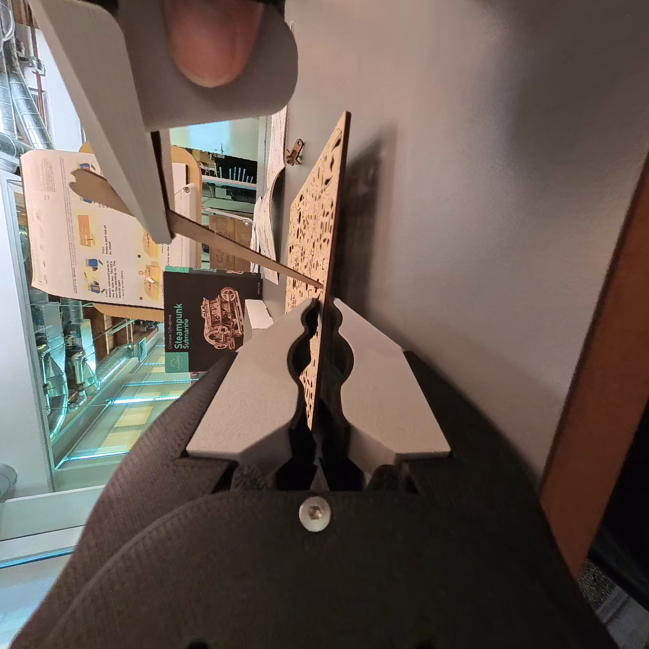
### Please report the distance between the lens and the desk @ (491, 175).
about 7.4 cm

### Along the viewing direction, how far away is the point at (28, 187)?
about 55.2 cm

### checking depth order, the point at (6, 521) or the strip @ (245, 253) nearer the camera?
the strip @ (245, 253)

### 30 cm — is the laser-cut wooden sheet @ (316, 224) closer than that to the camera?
yes

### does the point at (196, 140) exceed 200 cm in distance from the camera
yes

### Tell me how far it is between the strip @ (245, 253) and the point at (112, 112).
about 6.0 cm

